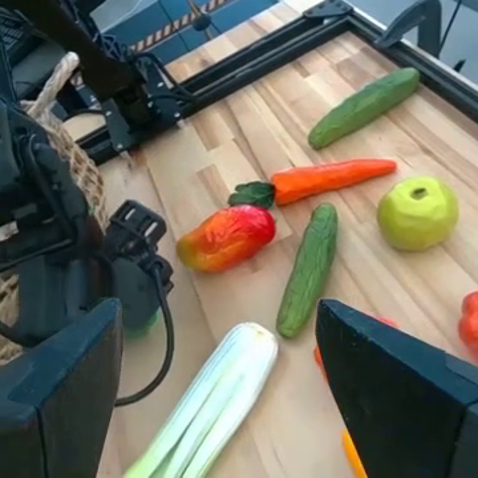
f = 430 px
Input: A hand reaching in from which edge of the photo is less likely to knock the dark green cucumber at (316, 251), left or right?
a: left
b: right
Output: a
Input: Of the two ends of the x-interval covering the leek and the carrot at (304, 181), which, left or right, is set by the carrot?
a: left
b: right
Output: b
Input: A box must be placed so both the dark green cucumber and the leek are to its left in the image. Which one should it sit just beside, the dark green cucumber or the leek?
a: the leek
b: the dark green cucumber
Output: b
